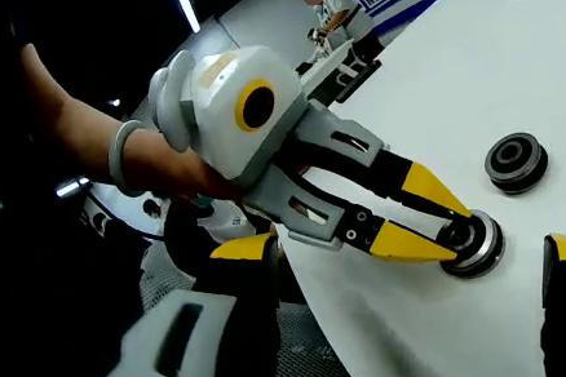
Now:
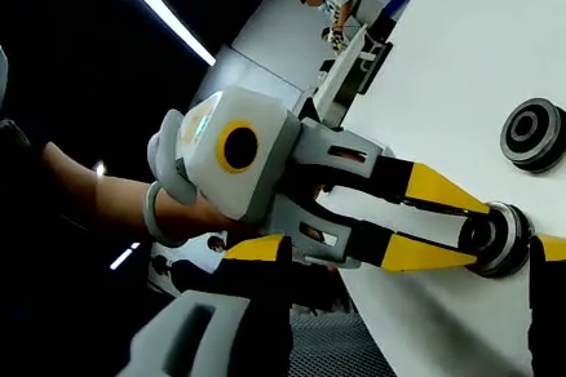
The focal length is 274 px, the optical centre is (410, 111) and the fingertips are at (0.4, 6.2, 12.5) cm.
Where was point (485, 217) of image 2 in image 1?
[466, 221]
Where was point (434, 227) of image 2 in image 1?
[419, 223]
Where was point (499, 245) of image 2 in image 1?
[475, 246]
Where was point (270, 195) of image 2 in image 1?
[266, 164]
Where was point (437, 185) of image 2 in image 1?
[431, 185]
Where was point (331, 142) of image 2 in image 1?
[335, 127]
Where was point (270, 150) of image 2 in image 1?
[279, 119]
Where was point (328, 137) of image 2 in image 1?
[332, 122]
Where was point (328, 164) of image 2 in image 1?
[329, 147]
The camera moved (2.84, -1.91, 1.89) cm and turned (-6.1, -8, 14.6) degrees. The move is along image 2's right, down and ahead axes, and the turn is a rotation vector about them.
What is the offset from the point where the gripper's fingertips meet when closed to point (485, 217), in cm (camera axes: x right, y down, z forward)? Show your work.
Same point in image 1: (466, 221)
Lens distortion: small
With the camera's turn undone = (466, 221) rotated by (6.1, 8, -14.6) degrees = (527, 170)
Disparity in y = 170 - 217 = -47 px
Pixels from centre = 170 - 111 = 59 px
Depth = (focal length * move down - pixels from centre * move ahead) / disparity = (274 * (-1.91) - 59 * 1.89) / (-47) = (-523.34 - 111.51) / (-47) = -634.85 / (-47) = 13.5 cm
Right of the camera ~ 4.0 cm
Down from the camera ~ 5.7 cm
From the fingertips = (right, down, depth) - fingertips = (4.0, 5.7, 13.5) - (0.4, 6.2, 12.5) = (3.6, -0.5, 1.0) cm
Between the fingers? maybe
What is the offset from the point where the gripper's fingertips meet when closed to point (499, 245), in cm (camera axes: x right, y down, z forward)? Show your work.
Same point in image 1: (475, 246)
Lens distortion: noticeable, but triangulation still works here
With the camera's turn undone = (475, 246) rotated by (6.1, 8, -14.6) degrees = (542, 192)
Disparity in y = 192 - 245 = -53 px
Pixels from centre = 192 - 111 = 81 px
Depth = (focal length * move down - pixels from centre * move ahead) / disparity = (274 * (-1.91) - 81 * 1.89) / (-53) = (-523.34 - 153.09) / (-53) = -676.43 / (-53) = 12.8 cm
Right of the camera ~ 4.7 cm
Down from the camera ~ 7.1 cm
From the fingertips = (right, down, depth) - fingertips = (4.7, 7.1, 12.8) - (0.4, 6.2, 12.5) = (4.3, 0.9, 0.3) cm
Between the fingers? maybe
